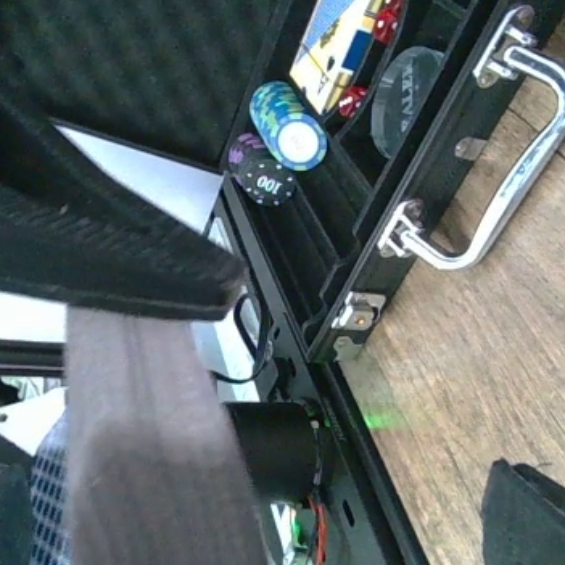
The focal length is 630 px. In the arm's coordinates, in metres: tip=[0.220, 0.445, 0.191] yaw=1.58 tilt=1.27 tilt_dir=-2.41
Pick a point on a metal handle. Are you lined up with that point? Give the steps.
Metal handle: pixel (401, 240)
Spot straight below the gripper: right of the picture
Error right in the picture ≈ -0.138 m
Error up in the picture ≈ 0.124 m
Picture right, in the arm's axes = (cos(yaw), sin(yaw)) = (cos(1.58), sin(1.58)) = (-0.009, 1.000)
Picture up, in the arm's axes = (-sin(yaw), cos(yaw)) = (-1.000, -0.009)
Move = error right * picture right + error up * picture up = -0.138 * (-0.009, 1.000) + 0.124 * (-1.000, -0.009) = (-0.123, -0.139) m
Goal = tip + move = (0.220, 0.445) + (-0.123, -0.139) = (0.097, 0.306) m
Distance to move = sqrt((-0.123)^2 + (-0.139)^2) = 0.186 m
Lined up (within 0.02 m)? 0.186 >= 0.02, so no
